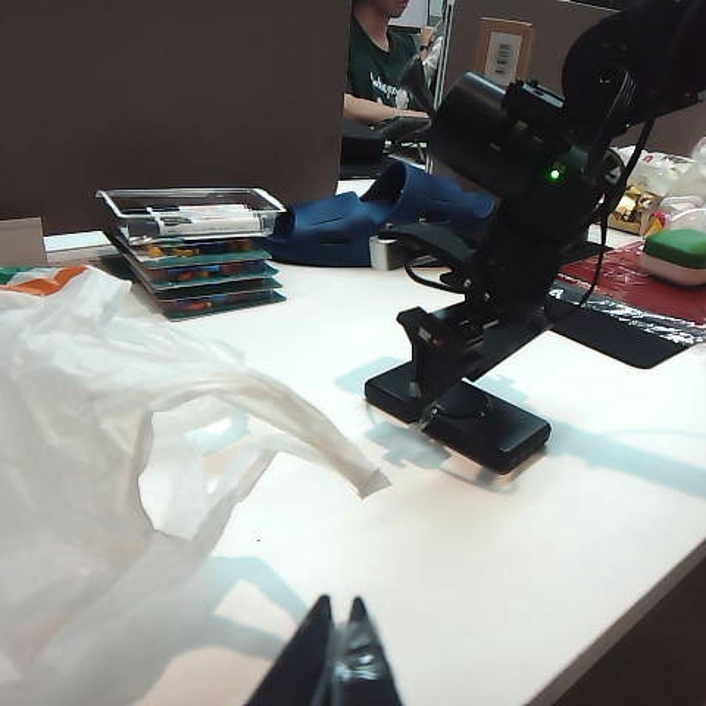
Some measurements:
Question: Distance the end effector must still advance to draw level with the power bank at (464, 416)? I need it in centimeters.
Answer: about 35.3 centimeters

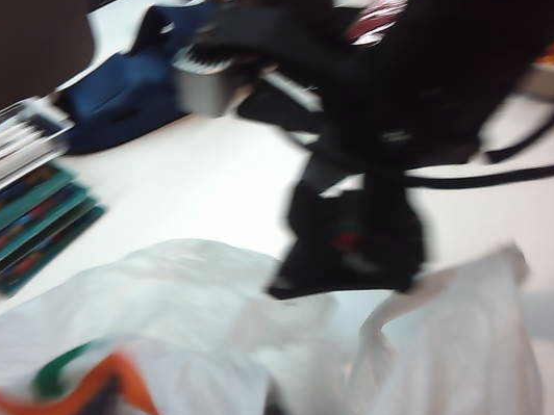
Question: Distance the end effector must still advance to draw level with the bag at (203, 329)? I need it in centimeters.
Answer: about 21.2 centimeters

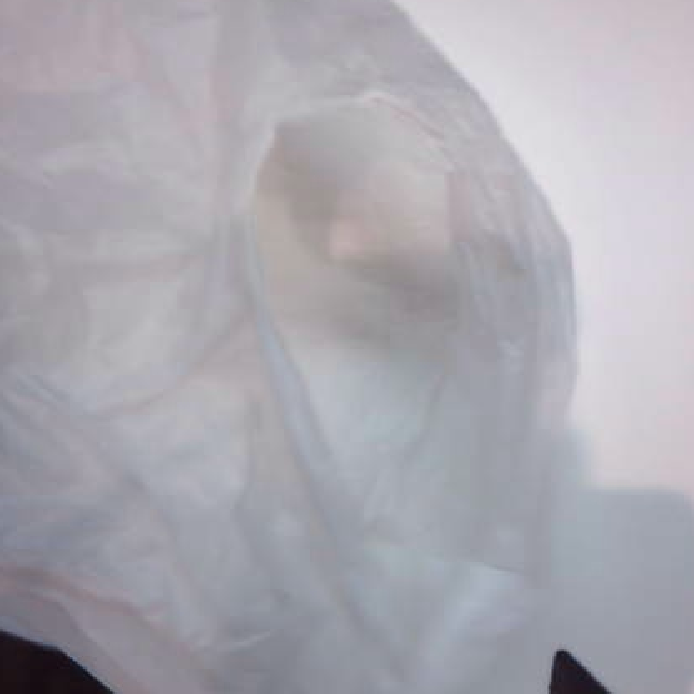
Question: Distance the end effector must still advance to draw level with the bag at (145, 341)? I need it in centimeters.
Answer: about 12.7 centimeters

